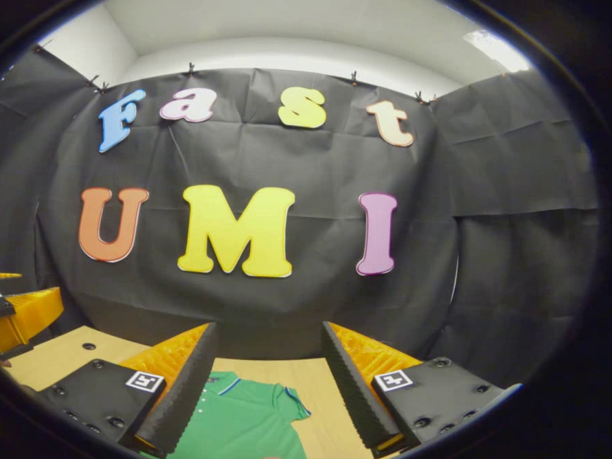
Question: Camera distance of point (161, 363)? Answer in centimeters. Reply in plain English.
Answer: Approximately 6.6 cm.

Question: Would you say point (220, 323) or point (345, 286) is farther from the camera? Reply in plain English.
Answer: Point (345, 286) sits farther back.

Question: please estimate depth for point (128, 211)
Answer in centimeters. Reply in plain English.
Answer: Roughly 54.1 cm.

